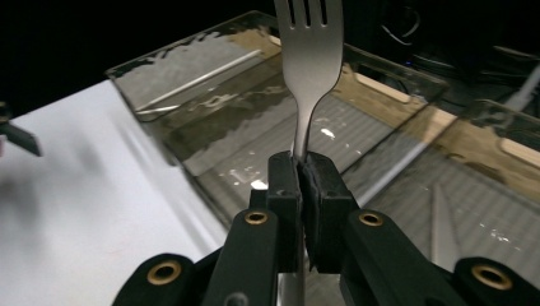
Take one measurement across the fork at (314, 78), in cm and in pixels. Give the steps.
Real size ≈ 2.1 cm
Opposite edges: (285, 82), (338, 75)
Size in the image = √((338 − 285)² + (82 − 75)²) = 53 px
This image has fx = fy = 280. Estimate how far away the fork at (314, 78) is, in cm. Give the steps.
Depth = focal length × real size ÷ size in the image = 280 × 2.1 ÷ 53 = 11.1 cm
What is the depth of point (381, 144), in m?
0.240
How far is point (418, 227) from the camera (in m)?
0.261
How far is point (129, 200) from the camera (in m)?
0.322
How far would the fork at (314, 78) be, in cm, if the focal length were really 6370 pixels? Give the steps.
Depth = focal length × real size ÷ size in the image = 6370 × 2.1 ÷ 53 = 252.4 cm
